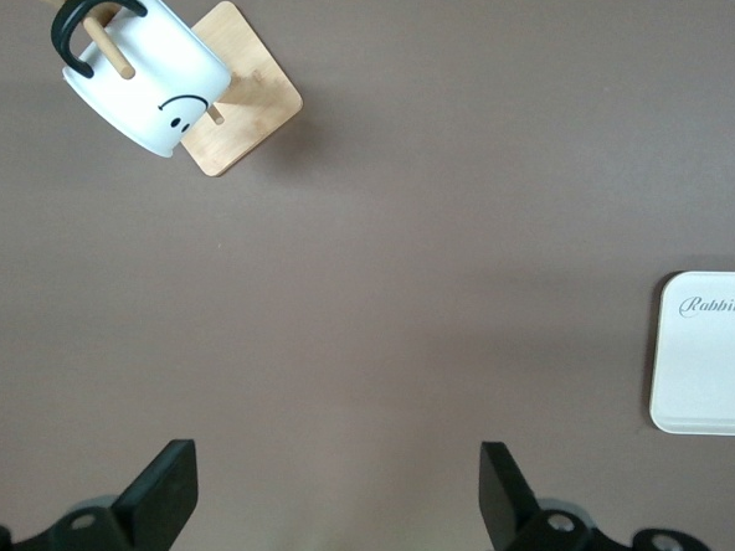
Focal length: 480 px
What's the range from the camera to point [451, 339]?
65.0 cm
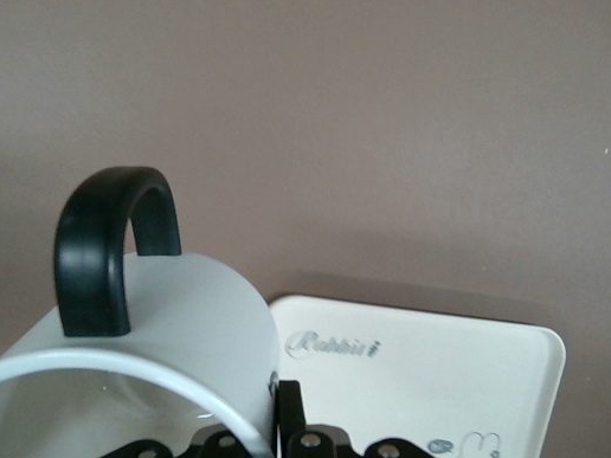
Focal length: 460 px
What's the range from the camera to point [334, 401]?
42.2 cm
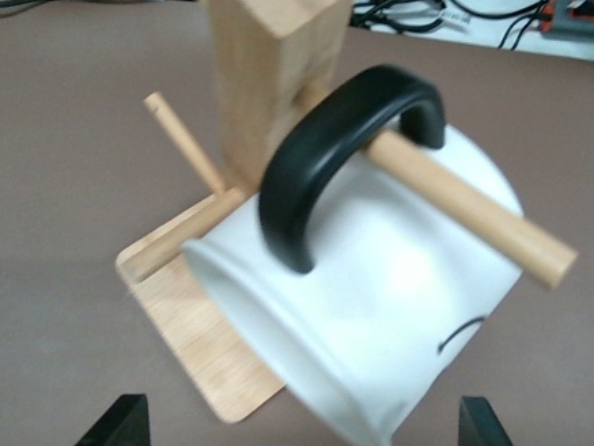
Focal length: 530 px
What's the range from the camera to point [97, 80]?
48.4 cm
